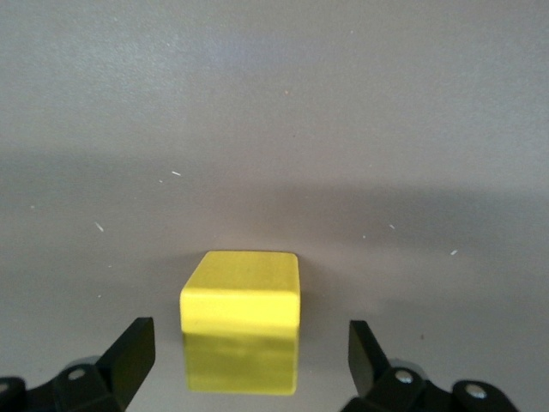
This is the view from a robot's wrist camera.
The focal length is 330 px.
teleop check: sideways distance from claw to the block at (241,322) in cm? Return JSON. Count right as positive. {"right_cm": -0.4}
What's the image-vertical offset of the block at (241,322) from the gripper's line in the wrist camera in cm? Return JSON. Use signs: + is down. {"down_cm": -1.5}
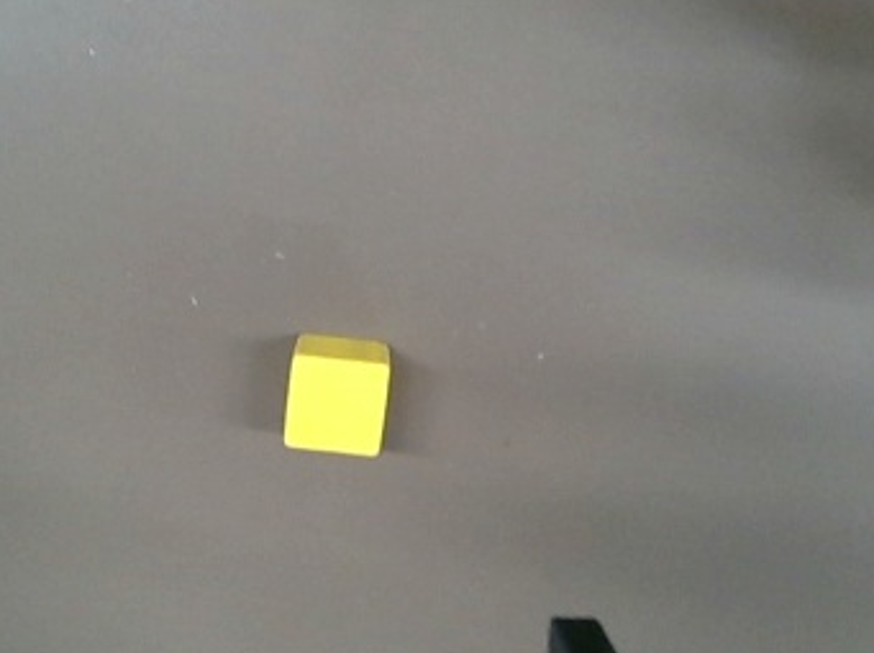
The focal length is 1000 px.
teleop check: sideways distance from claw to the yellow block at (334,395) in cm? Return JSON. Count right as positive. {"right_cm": 1.5}
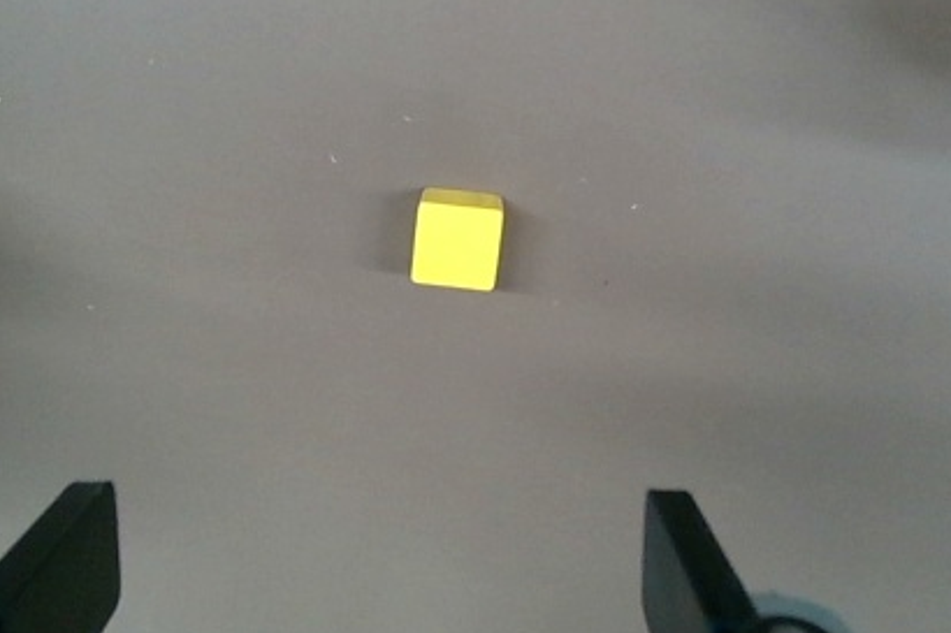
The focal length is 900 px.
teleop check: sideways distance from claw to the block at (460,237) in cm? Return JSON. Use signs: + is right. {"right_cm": 2.1}
